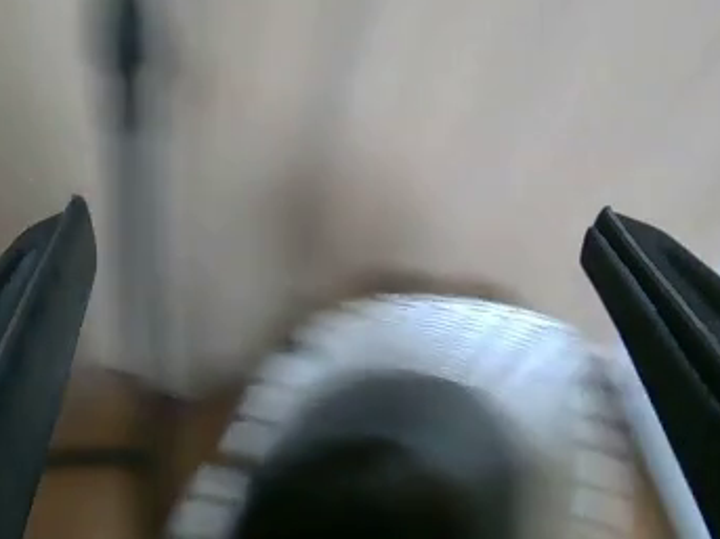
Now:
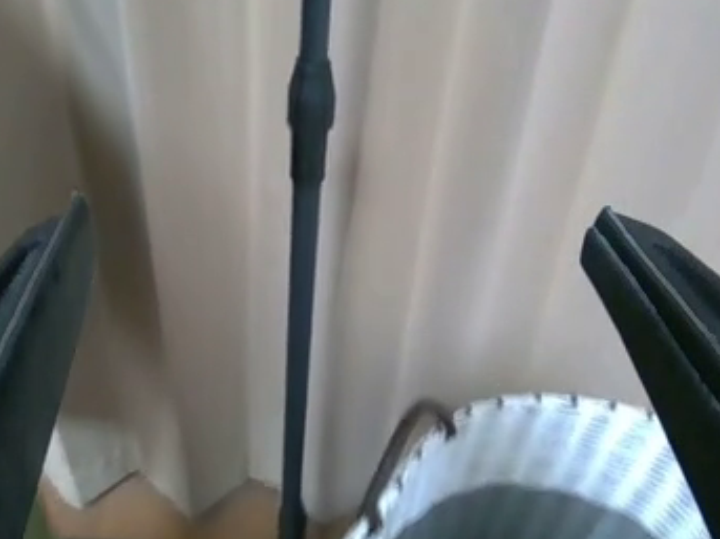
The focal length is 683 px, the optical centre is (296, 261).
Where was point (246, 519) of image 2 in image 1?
[105, 405]
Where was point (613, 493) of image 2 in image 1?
[466, 372]
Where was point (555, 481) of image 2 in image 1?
[413, 365]
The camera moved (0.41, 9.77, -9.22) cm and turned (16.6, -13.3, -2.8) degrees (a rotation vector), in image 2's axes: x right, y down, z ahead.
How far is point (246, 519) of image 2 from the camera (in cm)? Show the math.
Same point in image 1: (105, 405)
Lens distortion: small
Corrected for the turn = (105, 405) rotated by (-16.6, 13.3, 2.8) degrees = (246, 615)
Parallax in y = 615 - 519 = 96 px
Pixels from centre = 615 - 261 = 354 px
Depth = (focal length * move down - pixels from centre * move ahead) / parallax = (683 * 9.77 - 354 * (-9.22)) / 96 = (6672.91 - (-3263.88)) / 96 = 9936.79 / 96 = 103.5 cm
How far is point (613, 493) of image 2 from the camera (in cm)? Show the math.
Same point in image 1: (466, 372)
Lens distortion: small
Corrected for the turn = (466, 372) rotated by (-16.6, 13.3, 2.8) degrees = (666, 630)
Parallax in y = 630 - 493 = 137 px
Pixels from centre = 630 - 261 = 369 px
Depth = (focal length * move down - pixels from centre * move ahead) / parallax = (683 * 9.77 - 369 * (-9.22)) / 137 = (6672.91 - (-3402.18)) / 137 = 10075.09 / 137 = 73.5 cm
